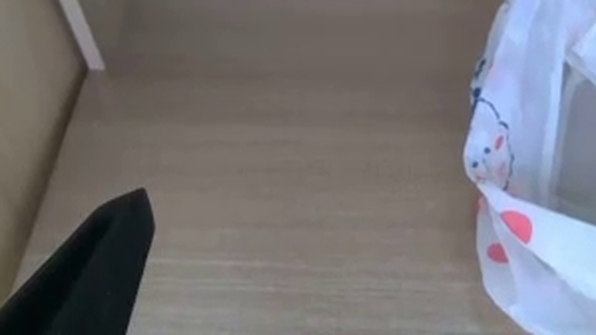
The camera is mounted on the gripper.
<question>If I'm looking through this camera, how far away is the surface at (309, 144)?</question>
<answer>548 mm</answer>
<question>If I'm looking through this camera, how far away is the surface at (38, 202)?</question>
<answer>545 mm</answer>
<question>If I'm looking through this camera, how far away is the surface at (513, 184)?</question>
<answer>472 mm</answer>
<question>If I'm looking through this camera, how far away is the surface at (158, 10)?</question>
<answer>666 mm</answer>
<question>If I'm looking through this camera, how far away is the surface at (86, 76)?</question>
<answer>611 mm</answer>
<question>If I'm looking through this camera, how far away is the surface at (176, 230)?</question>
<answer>499 mm</answer>
